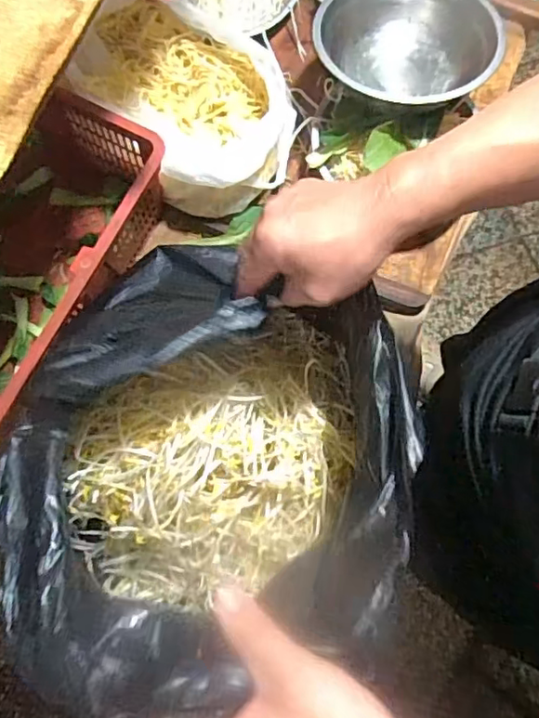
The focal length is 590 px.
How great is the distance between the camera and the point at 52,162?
667mm

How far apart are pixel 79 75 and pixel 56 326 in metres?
0.299

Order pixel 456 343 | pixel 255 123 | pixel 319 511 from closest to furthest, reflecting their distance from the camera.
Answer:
pixel 319 511 < pixel 255 123 < pixel 456 343

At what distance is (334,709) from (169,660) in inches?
3.79

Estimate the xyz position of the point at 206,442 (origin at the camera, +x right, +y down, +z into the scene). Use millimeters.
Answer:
(-56, 70, 519)

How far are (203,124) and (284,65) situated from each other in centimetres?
13.5

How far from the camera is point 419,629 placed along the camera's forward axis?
1.321 ft

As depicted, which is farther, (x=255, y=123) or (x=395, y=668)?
(x=255, y=123)

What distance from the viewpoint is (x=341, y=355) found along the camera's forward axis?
0.652 m

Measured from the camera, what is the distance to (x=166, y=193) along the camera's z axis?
2.099 ft

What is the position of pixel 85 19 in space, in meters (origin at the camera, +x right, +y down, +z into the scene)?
(-0.124, -0.229, 0.365)

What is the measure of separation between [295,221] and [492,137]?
0.131 metres

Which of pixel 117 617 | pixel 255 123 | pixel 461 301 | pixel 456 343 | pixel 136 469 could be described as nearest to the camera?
pixel 117 617

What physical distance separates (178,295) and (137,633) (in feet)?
0.895

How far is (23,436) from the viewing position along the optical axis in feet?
1.436

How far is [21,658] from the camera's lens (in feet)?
1.204

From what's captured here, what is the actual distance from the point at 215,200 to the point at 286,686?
467mm

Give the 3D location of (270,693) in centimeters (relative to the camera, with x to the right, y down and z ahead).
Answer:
(0.0, 18.2, 34.7)

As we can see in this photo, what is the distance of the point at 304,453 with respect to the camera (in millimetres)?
568

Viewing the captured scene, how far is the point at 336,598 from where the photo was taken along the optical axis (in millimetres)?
427

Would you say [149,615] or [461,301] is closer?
[149,615]

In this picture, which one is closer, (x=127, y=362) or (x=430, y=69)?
(x=127, y=362)

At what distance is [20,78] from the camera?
347 mm
